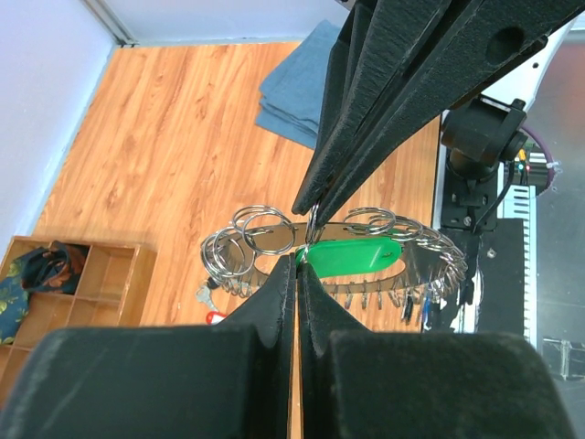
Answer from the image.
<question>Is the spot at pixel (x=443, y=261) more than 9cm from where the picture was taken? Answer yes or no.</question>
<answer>Yes</answer>
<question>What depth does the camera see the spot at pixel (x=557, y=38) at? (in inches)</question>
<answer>Estimated at 14in.</answer>
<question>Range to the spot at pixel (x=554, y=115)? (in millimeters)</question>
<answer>519mm, roughly.</answer>
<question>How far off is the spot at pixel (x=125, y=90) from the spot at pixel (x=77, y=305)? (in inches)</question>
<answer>It's about 18in.</answer>
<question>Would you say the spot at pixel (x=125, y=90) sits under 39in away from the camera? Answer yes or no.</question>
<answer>Yes</answer>
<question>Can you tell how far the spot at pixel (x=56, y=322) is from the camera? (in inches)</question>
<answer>Looks like 23in.</answer>
